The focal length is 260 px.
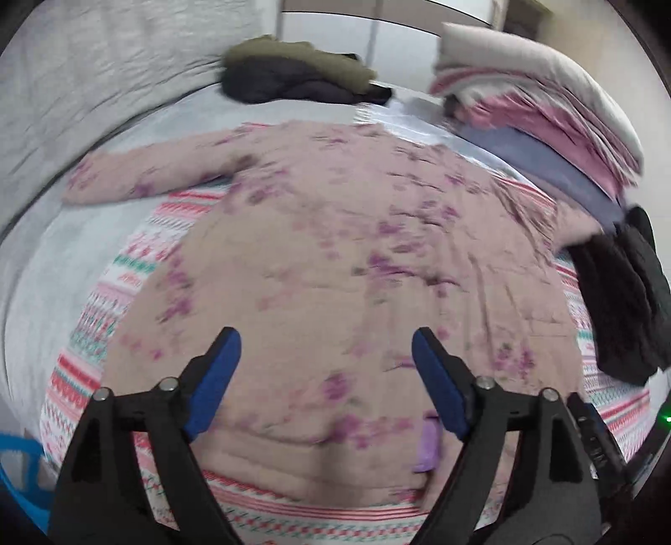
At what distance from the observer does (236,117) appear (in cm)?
57.2

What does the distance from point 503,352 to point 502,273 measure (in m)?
0.123

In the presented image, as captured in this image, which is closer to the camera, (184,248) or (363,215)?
(184,248)

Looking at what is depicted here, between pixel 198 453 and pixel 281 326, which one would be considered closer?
pixel 198 453

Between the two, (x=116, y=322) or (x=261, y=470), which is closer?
(x=261, y=470)

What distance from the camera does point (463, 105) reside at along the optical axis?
20.68 inches

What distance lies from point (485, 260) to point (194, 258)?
1.214 feet

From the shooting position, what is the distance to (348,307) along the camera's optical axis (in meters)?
0.239

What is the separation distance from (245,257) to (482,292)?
0.286 meters

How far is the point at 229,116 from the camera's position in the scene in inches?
22.66

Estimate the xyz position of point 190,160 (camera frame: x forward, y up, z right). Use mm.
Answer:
(358, 179, -223)

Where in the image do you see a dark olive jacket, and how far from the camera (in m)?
(293, 76), 0.621 m

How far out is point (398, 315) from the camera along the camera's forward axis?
0.792ft

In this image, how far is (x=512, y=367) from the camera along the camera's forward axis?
0.728 ft

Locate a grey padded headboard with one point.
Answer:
[84, 84]

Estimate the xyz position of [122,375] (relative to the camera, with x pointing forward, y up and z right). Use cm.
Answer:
(15.3, -9.0, -17.0)

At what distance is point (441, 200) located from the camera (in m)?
0.381

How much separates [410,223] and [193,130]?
0.549 metres

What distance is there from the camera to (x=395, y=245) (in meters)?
0.303
